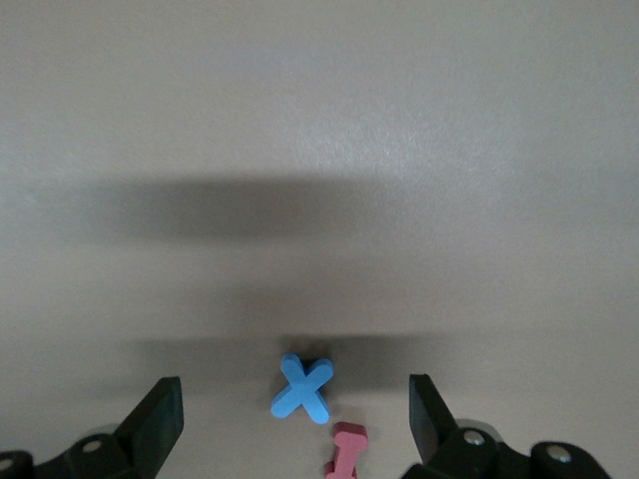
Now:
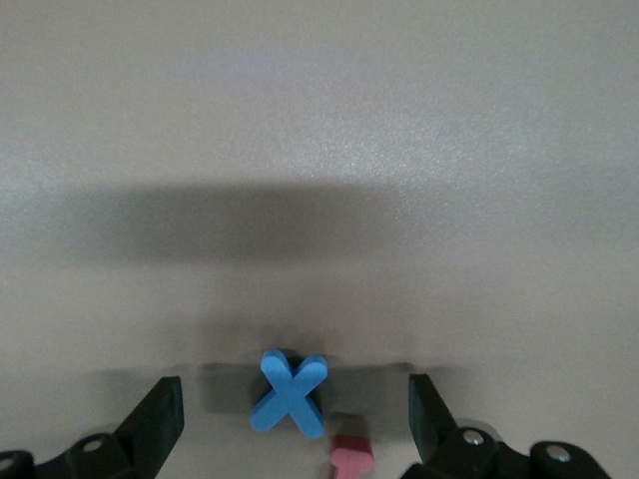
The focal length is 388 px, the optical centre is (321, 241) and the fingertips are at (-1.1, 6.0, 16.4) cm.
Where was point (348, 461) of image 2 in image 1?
[348, 442]
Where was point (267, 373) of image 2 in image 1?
[285, 372]
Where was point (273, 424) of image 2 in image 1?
[289, 412]
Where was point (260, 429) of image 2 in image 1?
[278, 416]
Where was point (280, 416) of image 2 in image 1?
[294, 406]
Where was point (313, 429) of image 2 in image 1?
[320, 416]
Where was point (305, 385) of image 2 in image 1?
[315, 382]
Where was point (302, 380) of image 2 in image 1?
[313, 379]
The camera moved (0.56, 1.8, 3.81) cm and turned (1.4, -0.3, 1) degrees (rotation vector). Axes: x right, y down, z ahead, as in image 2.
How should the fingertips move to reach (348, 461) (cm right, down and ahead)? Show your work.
Same point in image 1: (348, 442)
Lens distortion: small
Corrected for the turn = (348, 442) rotated by (-1.4, 0.3, -1) degrees = (354, 454)
Shift in y = 454 − 461 = -7 px, too small to triangulate
Depth by eye ≈ 15.1 cm
Right of the camera = (x − centre x) × depth / focal length = (348 − 321) × 15.1 / 388 = 1.1 cm
Down from the camera = (y − centre y) × depth / focal length = (461 − 241) × 15.1 / 388 = 8.6 cm
Offset = (right, down, depth) − fingertips = (1.1, 8.6, 15.1) − (-1.1, 6.0, 16.4) = (2.2, 2.6, -1.3) cm
Between the fingers? no
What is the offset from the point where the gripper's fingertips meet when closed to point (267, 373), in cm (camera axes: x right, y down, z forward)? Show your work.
Same point in image 1: (285, 372)
Lens distortion: small
Corrected for the turn = (285, 372) rotated by (-1.4, 0.3, -1) degrees = (289, 383)
Shift in x = 289 − 267 = 22 px
Pixels from centre = 289 − 321 = -32 px
Depth = (focal length × move right − pixels from centre × move ahead) / shift = (388 × 0.56 − (-32) × 3.81) / 22 = (217.28 − (-121.92)) / 22 = 339.2 / 22 = 15.4 cm
Right of the camera = (x − centre x) × depth / focal length = (267 − 321) × 15.4 / 388 = -2.1 cm
Down from the camera = (y − centre y) × depth / focal length = (373 − 241) × 15.4 / 388 = 5.2 cm
Offset = (right, down, depth) − fingertips = (-2.1, 5.2, 15.4) − (-1.1, 6.0, 16.4) = (-1.0, -0.8, -1.0) cm
Between the fingers? yes
